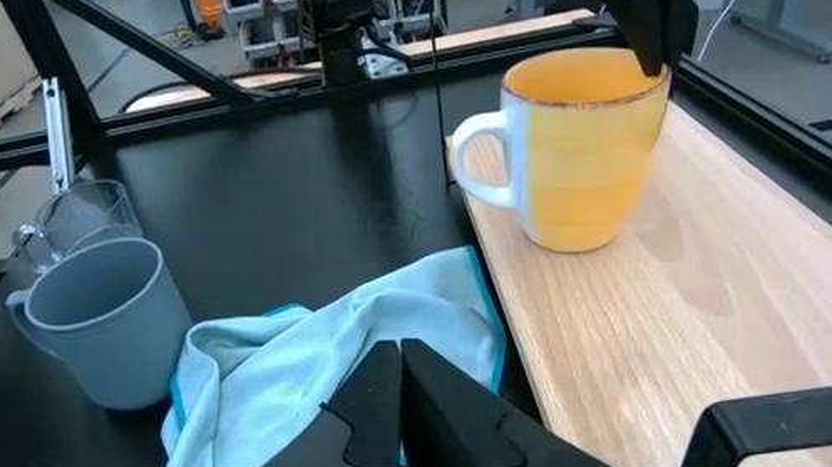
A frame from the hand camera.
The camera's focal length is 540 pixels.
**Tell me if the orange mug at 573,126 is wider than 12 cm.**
no

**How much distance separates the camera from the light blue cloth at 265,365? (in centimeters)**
Maybe 34.6 cm.

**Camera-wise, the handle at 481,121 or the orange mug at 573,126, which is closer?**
Pretty sure it's the orange mug.

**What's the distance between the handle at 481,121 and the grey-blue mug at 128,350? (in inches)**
About 10.0 in.

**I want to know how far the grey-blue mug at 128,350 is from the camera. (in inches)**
The depth is 12.5 in.

